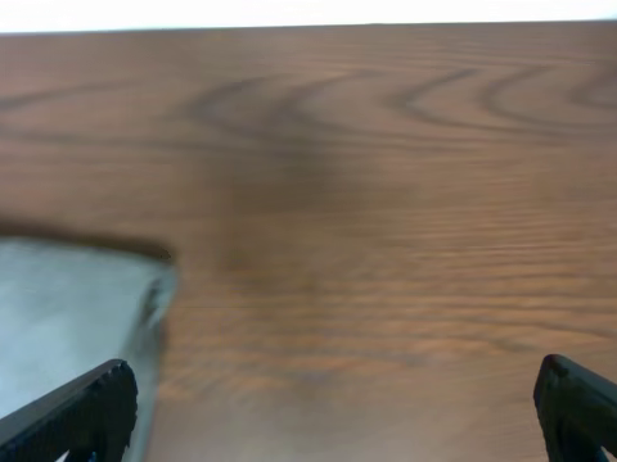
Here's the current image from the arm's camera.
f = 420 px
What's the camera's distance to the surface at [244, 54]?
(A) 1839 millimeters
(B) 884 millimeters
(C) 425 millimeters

C

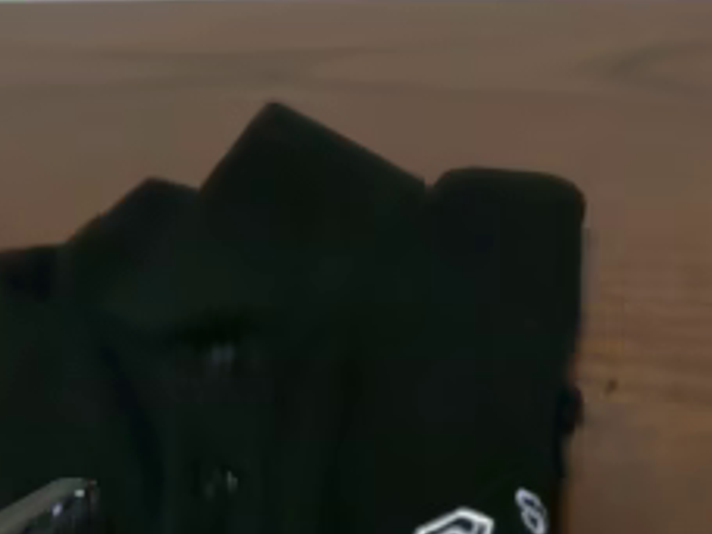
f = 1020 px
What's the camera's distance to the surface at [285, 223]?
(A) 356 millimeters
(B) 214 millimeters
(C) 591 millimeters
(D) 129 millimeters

A

